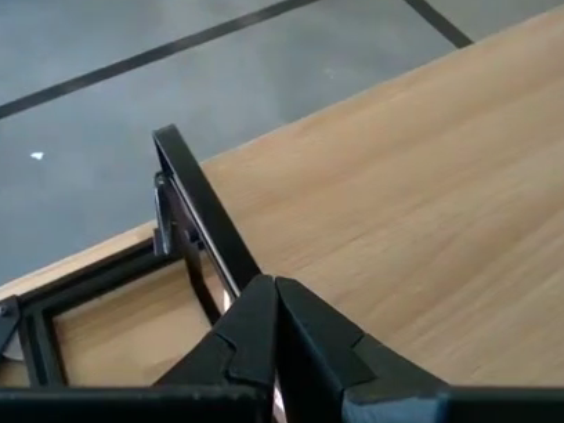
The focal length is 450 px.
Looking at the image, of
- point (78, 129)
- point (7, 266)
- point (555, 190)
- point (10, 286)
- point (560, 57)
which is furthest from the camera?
point (78, 129)

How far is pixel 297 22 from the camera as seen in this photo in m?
1.821

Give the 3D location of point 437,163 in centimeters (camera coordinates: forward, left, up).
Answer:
(23.7, -7.8, 2.4)

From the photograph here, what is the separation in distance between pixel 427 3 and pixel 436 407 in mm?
2098

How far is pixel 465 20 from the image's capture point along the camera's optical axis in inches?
71.66

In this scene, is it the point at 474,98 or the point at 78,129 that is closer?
the point at 474,98

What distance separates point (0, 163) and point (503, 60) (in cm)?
162.3

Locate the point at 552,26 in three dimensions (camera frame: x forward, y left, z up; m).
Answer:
(0.293, -0.165, 0.114)

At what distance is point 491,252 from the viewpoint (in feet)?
0.696

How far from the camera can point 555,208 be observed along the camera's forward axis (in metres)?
0.225

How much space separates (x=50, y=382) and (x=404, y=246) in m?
0.248

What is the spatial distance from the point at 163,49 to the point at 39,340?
1659mm

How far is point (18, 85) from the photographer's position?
5.473ft

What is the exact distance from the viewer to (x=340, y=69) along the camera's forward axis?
168.7 cm

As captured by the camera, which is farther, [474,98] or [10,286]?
[10,286]

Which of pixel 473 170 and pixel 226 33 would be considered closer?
pixel 473 170

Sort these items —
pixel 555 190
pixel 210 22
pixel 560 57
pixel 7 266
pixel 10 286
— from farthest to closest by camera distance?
pixel 210 22, pixel 7 266, pixel 10 286, pixel 560 57, pixel 555 190

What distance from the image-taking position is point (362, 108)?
0.257m

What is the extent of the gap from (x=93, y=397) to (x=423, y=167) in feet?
0.734

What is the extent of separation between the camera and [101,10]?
1893mm

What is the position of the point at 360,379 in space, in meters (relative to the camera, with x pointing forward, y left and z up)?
(0.061, -0.010, -0.023)

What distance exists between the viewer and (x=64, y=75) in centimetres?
169.5

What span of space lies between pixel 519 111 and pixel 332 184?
11.3 centimetres
